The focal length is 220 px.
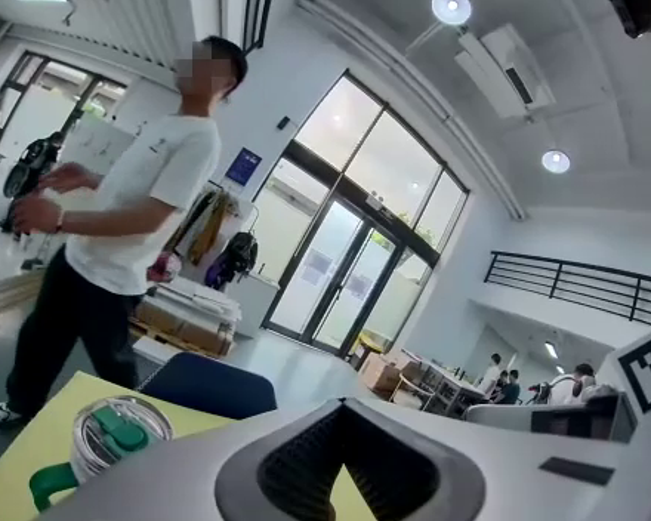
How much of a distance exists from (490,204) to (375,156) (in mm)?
3080

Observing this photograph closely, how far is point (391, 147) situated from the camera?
12.689 ft

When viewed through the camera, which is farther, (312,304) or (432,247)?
(432,247)

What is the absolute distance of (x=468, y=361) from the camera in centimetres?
447.3

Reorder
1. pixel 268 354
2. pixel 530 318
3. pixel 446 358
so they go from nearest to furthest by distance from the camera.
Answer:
pixel 268 354 → pixel 530 318 → pixel 446 358

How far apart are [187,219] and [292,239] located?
1.548m

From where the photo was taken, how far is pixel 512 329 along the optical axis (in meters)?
4.245

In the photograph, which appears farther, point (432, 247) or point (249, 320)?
point (432, 247)

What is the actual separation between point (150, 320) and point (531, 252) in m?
6.413

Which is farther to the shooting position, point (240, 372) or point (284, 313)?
point (284, 313)

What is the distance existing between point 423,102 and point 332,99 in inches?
63.71

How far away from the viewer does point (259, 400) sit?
1.784 feet

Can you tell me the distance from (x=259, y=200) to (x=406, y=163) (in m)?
2.756

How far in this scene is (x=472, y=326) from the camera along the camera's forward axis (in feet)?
14.928

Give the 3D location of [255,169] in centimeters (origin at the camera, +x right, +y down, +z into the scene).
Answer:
(-93.4, -122.7, 289.3)

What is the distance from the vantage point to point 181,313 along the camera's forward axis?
5.542 feet

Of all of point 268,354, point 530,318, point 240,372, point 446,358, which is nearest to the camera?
point 240,372

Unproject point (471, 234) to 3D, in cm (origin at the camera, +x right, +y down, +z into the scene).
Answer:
(312.5, -63.6, 432.8)

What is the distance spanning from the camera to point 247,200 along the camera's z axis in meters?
2.680

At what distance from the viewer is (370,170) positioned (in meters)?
3.761

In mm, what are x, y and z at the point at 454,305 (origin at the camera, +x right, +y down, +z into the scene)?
(2767, 912, 4276)

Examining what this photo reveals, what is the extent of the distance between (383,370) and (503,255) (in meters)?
4.050

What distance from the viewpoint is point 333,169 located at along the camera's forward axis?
138.78 inches
